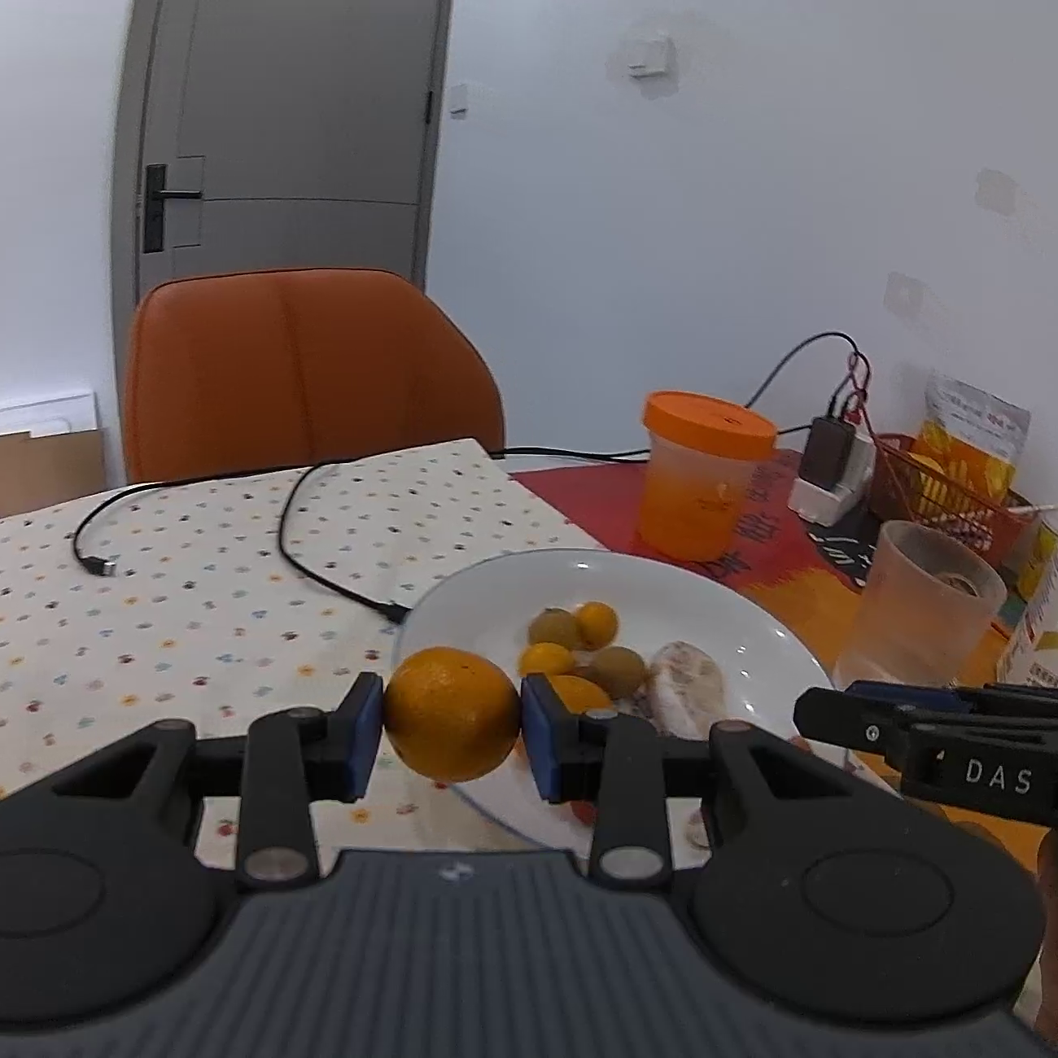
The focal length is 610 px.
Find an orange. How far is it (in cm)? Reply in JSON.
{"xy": [450, 703], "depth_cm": 13.2}
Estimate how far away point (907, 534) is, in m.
0.284
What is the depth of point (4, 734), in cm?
21.7
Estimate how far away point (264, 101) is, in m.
1.211
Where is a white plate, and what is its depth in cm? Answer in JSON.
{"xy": [482, 611], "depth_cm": 30.3}
